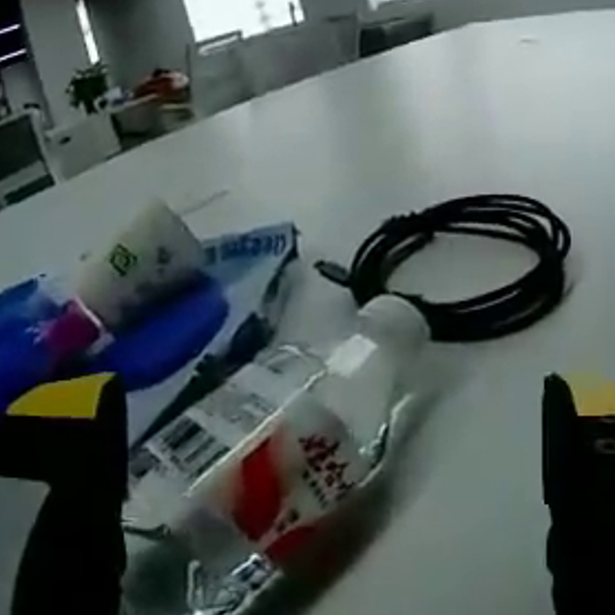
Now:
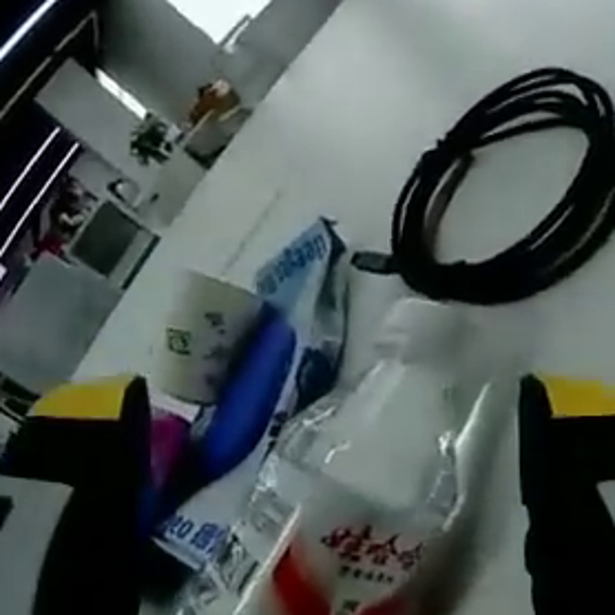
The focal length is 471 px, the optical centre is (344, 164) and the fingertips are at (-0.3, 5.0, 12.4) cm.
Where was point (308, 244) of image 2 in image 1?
[268, 238]
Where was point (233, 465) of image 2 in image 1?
[147, 384]
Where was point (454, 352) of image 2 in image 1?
[411, 350]
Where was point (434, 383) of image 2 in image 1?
[394, 365]
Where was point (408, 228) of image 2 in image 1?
[368, 262]
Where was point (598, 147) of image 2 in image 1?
[545, 266]
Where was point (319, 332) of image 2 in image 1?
[263, 307]
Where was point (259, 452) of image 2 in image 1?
[181, 378]
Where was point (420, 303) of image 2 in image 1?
[397, 302]
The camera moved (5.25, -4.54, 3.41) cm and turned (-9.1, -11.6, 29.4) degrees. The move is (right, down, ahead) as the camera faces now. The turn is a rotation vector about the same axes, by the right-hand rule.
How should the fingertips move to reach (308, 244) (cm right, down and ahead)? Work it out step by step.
Same point in image 1: (268, 238)
Lens distortion: small
With the camera's turn undone = (268, 238) rotated by (9.1, 11.6, -29.4) degrees = (387, 169)
Shift in x = 387 - 308 = 79 px
Pixels from centre = 387 - 344 = 43 px
Depth = (focal length * move right - pixels from centre * move ahead) / shift = (471 * 5.25 - 43 * 3.41) / 79 = (2472.75 - 146.63) / 79 = 2326.12 / 79 = 29.4 cm
Right of the camera = (x - centre x) * depth / focal length = (308 - 344) * 29.4 / 471 = -2.2 cm
Down from the camera = (y - centre y) * depth / focal length = (244 - 164) * 29.4 / 471 = 5.0 cm
From the fingertips = (right, down, depth) - fingertips = (-2.2, 5.0, 29.4) - (-0.3, 5.0, 12.4) = (-1.9, 0.0, 17.0) cm
Between the fingers? no
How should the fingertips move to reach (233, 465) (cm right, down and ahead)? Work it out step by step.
Same point in image 1: (147, 384)
Lens distortion: too large to triangulate
Estimated depth: about 20.2 cm
Right of the camera: about -5.8 cm
Down from the camera: about 15.6 cm
From the fingertips = (right, down, depth) - fingertips = (-5.8, 15.6, 20.2) - (-0.3, 5.0, 12.4) = (-5.5, 10.6, 7.8) cm
Between the fingers? no
